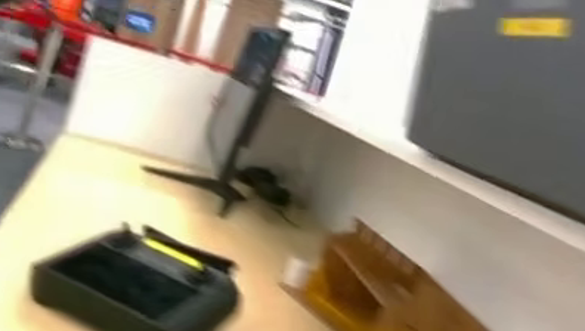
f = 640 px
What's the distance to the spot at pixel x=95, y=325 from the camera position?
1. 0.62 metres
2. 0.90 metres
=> 1. 0.62 metres
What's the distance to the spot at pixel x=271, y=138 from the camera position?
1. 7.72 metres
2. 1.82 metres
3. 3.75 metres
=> 2. 1.82 metres
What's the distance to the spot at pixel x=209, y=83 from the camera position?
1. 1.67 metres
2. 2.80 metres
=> 1. 1.67 metres
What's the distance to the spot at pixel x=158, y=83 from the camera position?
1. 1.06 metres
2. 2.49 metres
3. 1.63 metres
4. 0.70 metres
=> 3. 1.63 metres
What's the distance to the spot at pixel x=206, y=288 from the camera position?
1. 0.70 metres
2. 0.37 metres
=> 1. 0.70 metres
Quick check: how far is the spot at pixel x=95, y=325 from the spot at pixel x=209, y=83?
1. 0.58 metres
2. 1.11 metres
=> 2. 1.11 metres
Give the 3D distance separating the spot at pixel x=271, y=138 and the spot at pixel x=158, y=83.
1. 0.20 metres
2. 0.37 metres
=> 2. 0.37 metres
